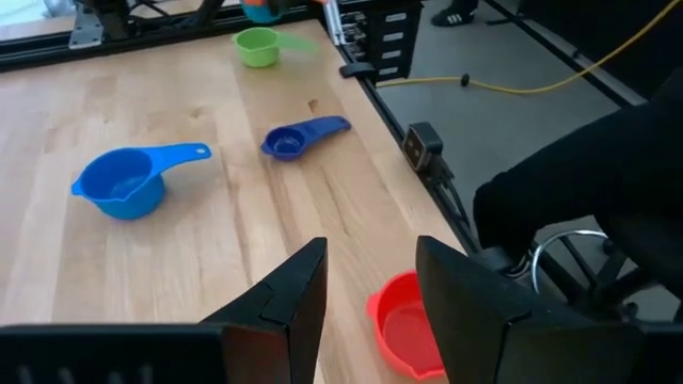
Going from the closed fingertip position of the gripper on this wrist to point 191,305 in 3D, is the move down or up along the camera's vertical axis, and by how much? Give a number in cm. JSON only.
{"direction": "down", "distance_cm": 9.0}

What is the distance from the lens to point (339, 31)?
629 mm

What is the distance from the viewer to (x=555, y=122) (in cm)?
173.8

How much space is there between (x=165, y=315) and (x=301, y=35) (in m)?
0.53

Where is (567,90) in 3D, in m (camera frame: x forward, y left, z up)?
(1.899, -1.236, 0.583)

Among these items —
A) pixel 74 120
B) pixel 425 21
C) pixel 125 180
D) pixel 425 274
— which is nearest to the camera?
pixel 425 274

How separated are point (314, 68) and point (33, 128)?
424mm

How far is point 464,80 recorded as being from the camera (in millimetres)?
1905

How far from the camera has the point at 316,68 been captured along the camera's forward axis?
585 mm

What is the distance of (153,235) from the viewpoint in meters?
0.39

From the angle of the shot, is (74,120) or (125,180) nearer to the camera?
(125,180)

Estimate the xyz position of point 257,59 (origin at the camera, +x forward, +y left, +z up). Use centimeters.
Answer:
(56.8, 14.3, 22.4)

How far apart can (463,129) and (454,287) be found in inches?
68.75

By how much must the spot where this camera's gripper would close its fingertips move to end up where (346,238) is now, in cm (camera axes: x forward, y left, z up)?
(27.6, 0.8, -2.9)

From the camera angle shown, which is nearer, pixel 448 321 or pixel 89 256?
pixel 448 321

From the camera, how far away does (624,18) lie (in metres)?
1.76

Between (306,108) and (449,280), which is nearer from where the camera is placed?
(449,280)

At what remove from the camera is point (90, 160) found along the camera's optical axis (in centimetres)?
45.6

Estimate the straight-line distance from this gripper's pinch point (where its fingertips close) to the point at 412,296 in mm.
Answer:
235

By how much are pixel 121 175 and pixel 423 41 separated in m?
2.17

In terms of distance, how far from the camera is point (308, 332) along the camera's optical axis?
0.246 ft

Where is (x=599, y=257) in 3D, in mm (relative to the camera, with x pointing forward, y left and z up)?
(1279, -953, -233)

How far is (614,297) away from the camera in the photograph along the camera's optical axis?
1037mm

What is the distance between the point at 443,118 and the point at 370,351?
1.60 m

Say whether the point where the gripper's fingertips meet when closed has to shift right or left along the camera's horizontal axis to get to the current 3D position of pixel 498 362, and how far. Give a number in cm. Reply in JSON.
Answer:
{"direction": "right", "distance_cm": 1.8}

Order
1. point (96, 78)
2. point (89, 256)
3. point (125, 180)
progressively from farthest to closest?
point (96, 78) > point (125, 180) > point (89, 256)

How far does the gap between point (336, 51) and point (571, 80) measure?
1909 mm
